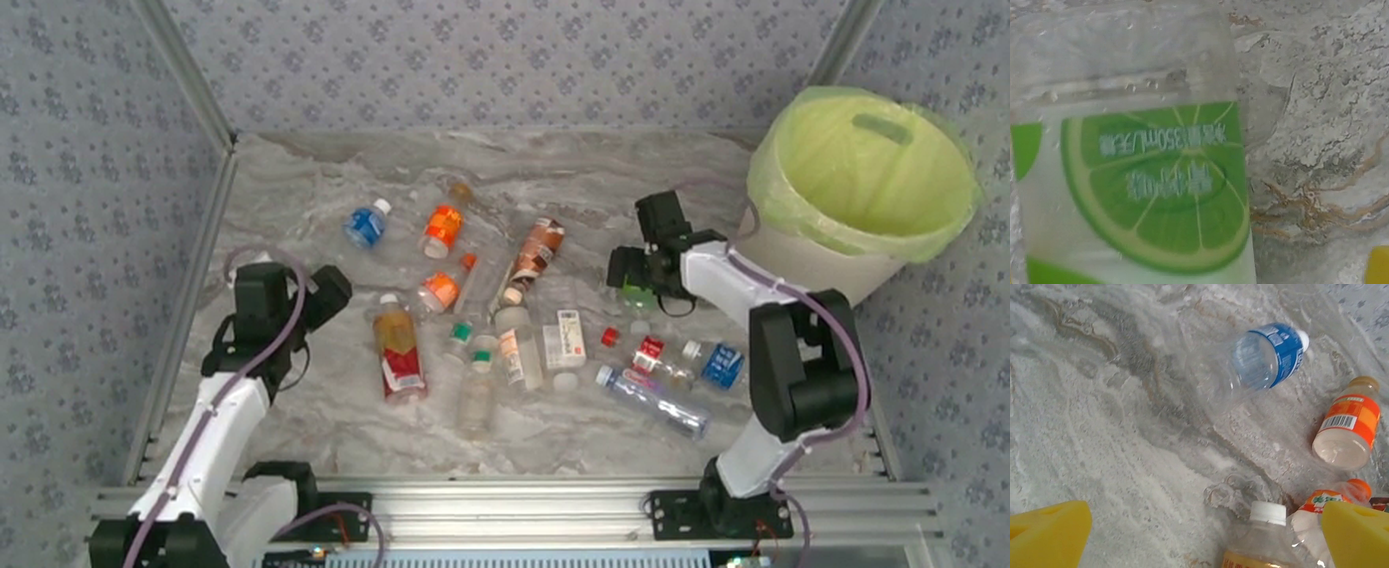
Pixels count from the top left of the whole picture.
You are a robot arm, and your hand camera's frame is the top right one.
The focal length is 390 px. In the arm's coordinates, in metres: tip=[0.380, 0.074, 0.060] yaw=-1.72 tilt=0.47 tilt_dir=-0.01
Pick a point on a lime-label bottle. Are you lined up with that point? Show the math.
Lime-label bottle: pixel (1137, 211)
Spot straight below the gripper: (1187, 268)
Error right in the picture ≈ -0.008 m
Error up in the picture ≈ 0.016 m
Picture right, in the arm's axes = (cos(yaw), sin(yaw)) = (cos(-1.72), sin(-1.72)) = (-0.149, -0.989)
Picture up, in the arm's axes = (-sin(yaw), cos(yaw)) = (0.989, -0.149)
Move = error right × picture right + error up × picture up = -0.008 × (-0.149, -0.989) + 0.016 × (0.989, -0.149) = (0.017, 0.006) m
Goal = tip + move = (0.380, 0.074) + (0.017, 0.006) = (0.397, 0.080) m
Length of the move = √(0.017² + 0.006²) = 0.018 m
Lined up (within 0.02 m)? 0.018 < 0.02, so yes
